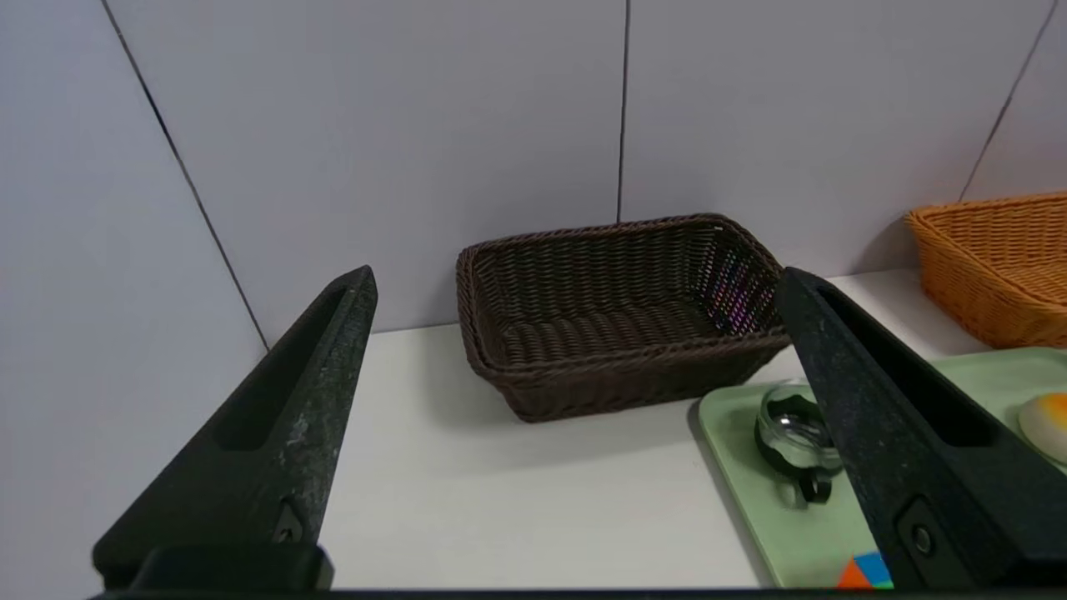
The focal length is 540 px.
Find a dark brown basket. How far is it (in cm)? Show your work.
Pixel: (620, 317)
Opposite edges: (611, 225), (635, 406)
Span in the image = √((635 - 611)² + (406 - 225)²) = 183 px
True span ≈ 18.7 cm
Distance from the camera = focal length × true span / span in the image = 540 × 18.7 / 183 = 55.2 cm
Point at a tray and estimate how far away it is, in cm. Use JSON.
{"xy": [809, 538], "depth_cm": 39.4}
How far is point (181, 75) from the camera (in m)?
0.43
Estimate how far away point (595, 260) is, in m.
0.57
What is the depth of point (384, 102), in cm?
47.0
